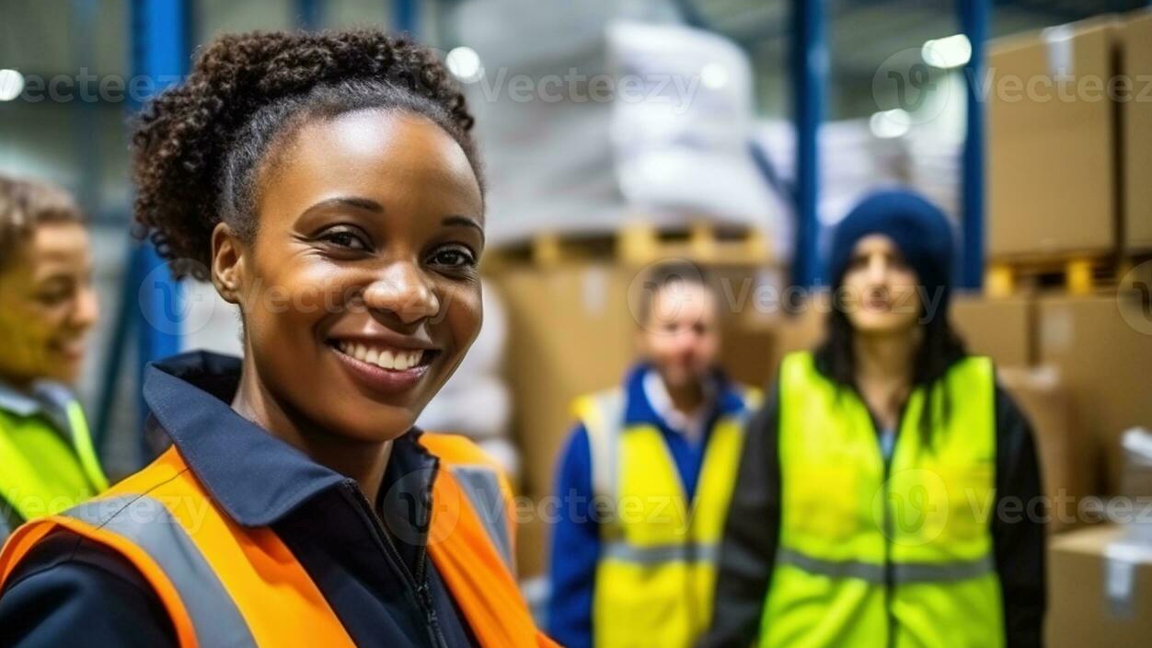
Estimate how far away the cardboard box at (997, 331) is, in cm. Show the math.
Opposite edges: (952, 320), (1033, 320)
True size ~ 22.9 cm
Size in pixels = 1033 - 952 = 81 px
Focal length ~ 900 px
Distance = focal length * true size / size in pixels = 900 * 22.9 / 81 = 254.4 cm
